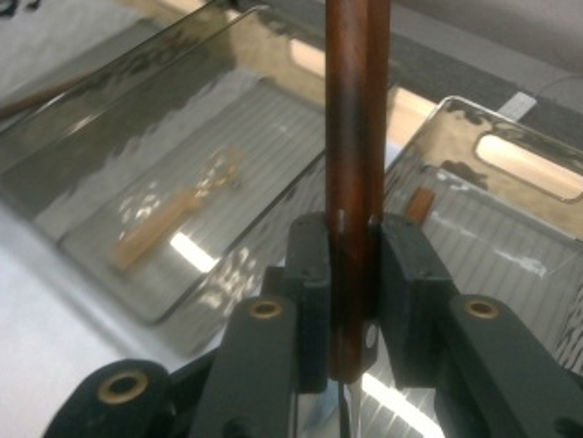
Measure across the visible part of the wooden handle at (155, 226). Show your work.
Real size ~ 8.2 cm
Opposite edges: (114, 263), (196, 192)
Size in the image = sqrt((196 - 114)**2 + (263 - 192)**2) = 108 px
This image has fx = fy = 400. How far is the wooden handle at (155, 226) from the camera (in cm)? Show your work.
Distance from the camera = focal length * real size / size in the image = 400 * 8.2 / 108 = 30.4 cm
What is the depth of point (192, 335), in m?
0.237
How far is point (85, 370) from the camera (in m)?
0.258
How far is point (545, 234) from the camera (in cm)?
32.2
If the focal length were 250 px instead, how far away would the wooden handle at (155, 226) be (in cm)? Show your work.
Distance from the camera = focal length * real size / size in the image = 250 * 8.2 / 108 = 19.0 cm
